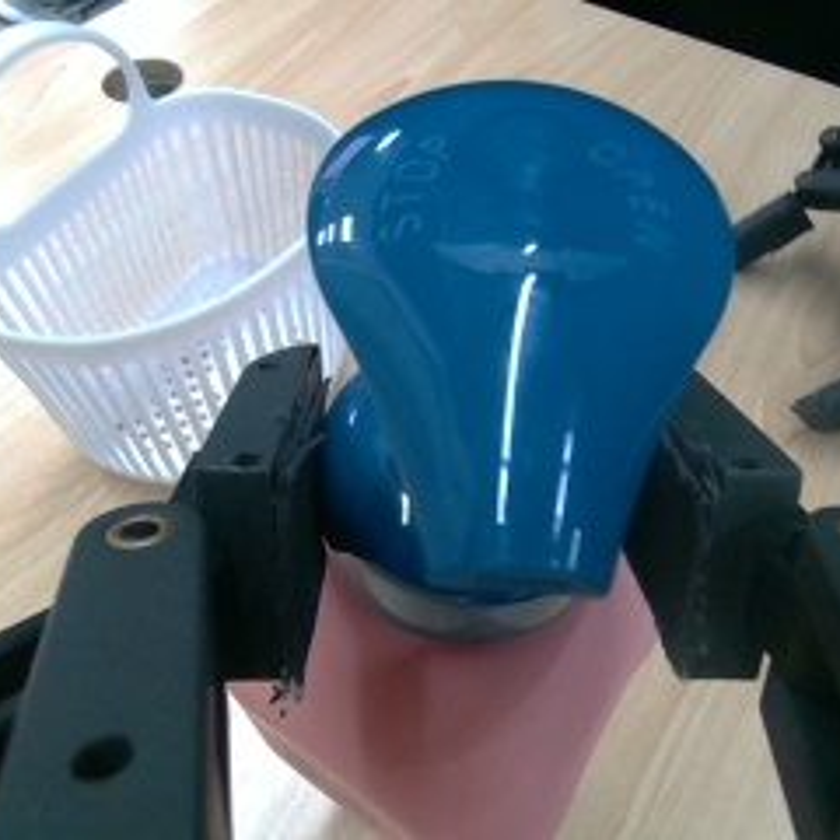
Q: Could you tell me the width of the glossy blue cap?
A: Around 0.037m, I'd say.
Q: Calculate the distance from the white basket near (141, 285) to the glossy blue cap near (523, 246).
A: Just about 0.275m.
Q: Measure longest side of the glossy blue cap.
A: 0.054m end to end.
